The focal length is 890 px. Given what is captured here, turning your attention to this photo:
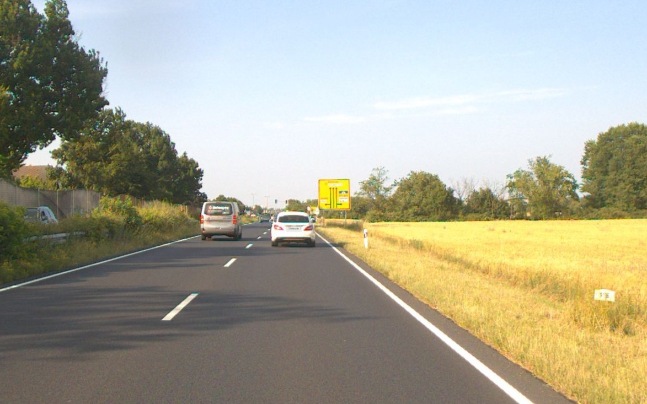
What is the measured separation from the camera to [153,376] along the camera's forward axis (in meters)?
8.21

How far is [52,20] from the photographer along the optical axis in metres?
72.2

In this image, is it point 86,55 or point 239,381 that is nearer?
point 239,381

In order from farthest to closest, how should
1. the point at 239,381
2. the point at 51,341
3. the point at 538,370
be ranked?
the point at 51,341
the point at 538,370
the point at 239,381

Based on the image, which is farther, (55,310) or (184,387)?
(55,310)

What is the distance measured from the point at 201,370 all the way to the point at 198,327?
3209 millimetres

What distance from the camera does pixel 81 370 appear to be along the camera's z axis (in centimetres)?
831

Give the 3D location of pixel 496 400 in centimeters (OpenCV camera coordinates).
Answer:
(140, 154, 725)

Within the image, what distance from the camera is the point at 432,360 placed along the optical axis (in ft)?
30.8

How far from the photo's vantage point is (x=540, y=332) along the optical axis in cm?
1125

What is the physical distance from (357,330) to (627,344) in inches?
131

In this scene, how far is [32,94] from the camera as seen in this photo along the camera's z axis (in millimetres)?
69496

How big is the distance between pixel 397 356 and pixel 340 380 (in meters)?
1.50

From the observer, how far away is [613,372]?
331 inches

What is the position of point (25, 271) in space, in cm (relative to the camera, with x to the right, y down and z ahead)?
(-670, 149, 1982)

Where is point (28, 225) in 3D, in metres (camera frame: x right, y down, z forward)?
(-7.44, 0.57, 22.27)

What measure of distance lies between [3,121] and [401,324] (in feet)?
182

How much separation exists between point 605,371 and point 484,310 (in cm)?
464

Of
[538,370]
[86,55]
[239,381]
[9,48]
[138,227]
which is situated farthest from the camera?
[86,55]

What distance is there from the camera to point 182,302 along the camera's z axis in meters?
14.6

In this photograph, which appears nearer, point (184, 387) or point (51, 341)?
point (184, 387)

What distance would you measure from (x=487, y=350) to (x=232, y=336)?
3038 millimetres

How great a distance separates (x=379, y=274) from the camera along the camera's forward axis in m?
21.6
